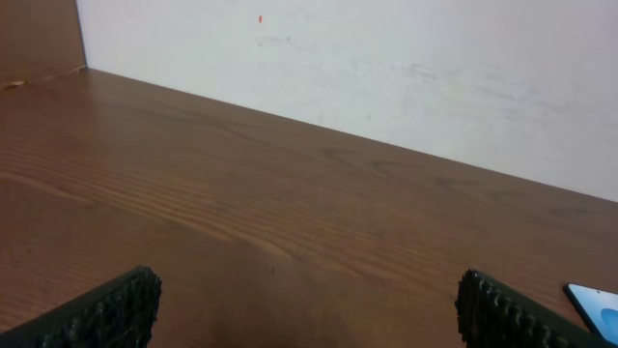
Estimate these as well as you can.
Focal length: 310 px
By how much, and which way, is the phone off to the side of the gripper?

Around 31.1 centimetres to the right.

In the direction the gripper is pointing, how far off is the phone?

The phone is 17.3 centimetres ahead.

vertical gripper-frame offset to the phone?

Around 20.4 centimetres down, I think.

